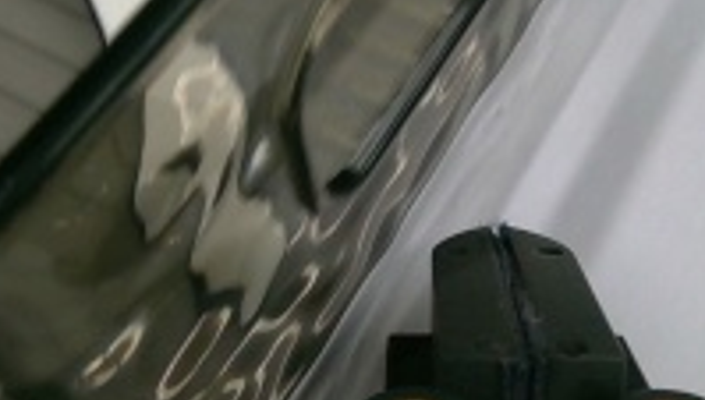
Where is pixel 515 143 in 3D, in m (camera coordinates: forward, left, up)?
(0.132, -0.029, 0.010)

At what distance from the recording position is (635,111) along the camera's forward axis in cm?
13.4

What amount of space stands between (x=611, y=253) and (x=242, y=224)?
0.07 meters

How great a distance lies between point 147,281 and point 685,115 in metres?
0.10

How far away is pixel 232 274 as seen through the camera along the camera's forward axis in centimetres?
7.8

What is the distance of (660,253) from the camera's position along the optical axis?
0.12 m

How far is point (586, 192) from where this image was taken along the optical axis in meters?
0.13

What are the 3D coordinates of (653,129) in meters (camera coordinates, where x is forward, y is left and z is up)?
(0.132, -0.053, 0.013)

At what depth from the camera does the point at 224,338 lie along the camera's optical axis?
8.4 cm

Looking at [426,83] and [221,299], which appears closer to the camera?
[221,299]

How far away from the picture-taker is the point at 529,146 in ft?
0.43

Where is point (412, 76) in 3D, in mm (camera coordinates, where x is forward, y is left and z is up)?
(101, -8, 16)

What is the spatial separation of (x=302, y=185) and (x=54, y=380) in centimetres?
3.2

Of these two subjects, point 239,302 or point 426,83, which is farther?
point 426,83

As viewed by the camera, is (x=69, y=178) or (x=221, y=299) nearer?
(x=69, y=178)

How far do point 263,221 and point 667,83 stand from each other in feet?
0.30

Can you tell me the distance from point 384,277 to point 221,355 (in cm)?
4.2

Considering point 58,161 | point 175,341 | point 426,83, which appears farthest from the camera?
point 426,83

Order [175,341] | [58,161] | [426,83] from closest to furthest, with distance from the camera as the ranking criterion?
1. [58,161]
2. [175,341]
3. [426,83]

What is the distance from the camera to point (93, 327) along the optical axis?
62 millimetres

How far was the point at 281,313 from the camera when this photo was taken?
95 millimetres

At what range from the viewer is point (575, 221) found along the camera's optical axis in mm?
124

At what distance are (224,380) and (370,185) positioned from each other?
0.03m
